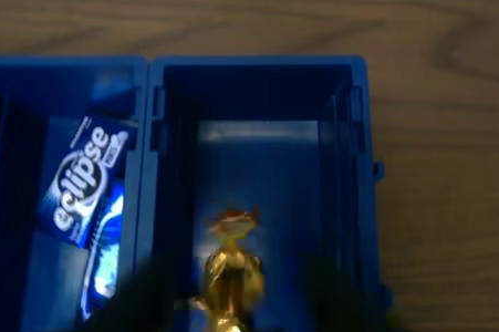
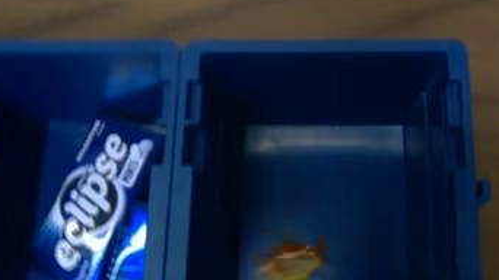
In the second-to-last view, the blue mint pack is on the left.
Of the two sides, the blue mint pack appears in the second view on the left.
